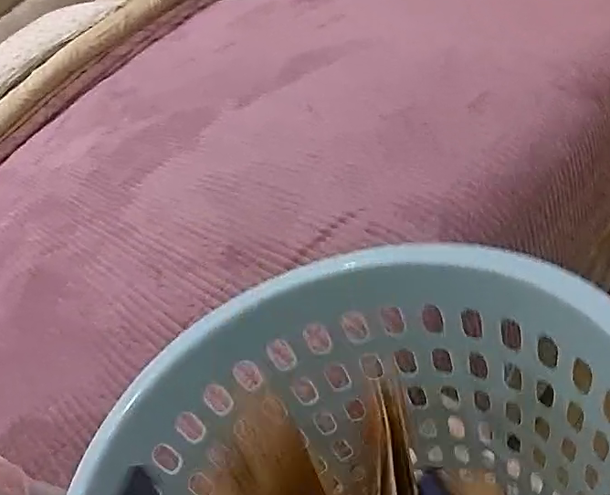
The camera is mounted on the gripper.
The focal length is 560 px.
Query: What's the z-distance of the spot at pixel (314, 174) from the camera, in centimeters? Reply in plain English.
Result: The spot at pixel (314, 174) lies at roughly 66.5 cm from the camera.
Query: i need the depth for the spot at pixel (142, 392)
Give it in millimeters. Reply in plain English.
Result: The range from the camera to the spot at pixel (142, 392) is 253 mm.
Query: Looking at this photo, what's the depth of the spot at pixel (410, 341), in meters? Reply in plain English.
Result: The distance from the camera to the spot at pixel (410, 341) is 0.277 m.
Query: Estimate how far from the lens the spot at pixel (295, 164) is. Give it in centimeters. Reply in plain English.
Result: The range from the camera to the spot at pixel (295, 164) is 69.8 cm.
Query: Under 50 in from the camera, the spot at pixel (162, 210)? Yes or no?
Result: Yes
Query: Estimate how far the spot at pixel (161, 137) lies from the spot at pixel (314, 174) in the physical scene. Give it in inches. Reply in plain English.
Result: The spot at pixel (314, 174) and the spot at pixel (161, 137) sit about 15.8 in from each other.
